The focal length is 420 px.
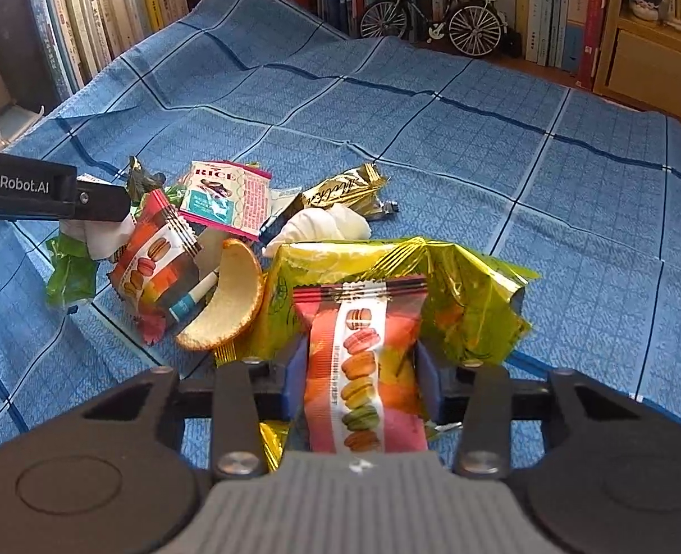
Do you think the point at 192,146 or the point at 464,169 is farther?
the point at 192,146

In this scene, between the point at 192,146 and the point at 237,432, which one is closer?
the point at 237,432

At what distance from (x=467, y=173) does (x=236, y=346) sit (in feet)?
0.657

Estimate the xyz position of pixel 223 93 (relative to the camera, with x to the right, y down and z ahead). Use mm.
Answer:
(-132, -200, 420)

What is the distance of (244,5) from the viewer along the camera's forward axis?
0.445 meters

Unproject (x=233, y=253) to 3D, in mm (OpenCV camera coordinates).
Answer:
(-58, -12, 220)

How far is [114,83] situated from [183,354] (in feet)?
1.097

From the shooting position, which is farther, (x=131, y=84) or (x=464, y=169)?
(x=131, y=84)

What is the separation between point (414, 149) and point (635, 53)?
265mm

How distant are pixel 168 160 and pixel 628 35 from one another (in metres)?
0.464

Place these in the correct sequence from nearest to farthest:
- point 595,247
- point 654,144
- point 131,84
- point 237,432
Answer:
1. point 237,432
2. point 595,247
3. point 654,144
4. point 131,84

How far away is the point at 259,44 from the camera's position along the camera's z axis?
46.5 cm

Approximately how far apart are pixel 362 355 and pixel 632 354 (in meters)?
0.161

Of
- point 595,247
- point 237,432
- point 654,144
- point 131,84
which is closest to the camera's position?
point 237,432

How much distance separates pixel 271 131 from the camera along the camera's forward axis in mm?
349

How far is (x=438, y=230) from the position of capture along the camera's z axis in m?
0.261

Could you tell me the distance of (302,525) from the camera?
47 millimetres

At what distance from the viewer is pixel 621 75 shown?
1.054 feet

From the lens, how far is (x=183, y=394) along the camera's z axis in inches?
3.37

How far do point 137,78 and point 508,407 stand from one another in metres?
0.480

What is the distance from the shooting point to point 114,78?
1.226 feet

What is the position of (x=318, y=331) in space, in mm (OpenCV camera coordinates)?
(-8, 19, 144)

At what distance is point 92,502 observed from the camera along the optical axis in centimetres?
4.5
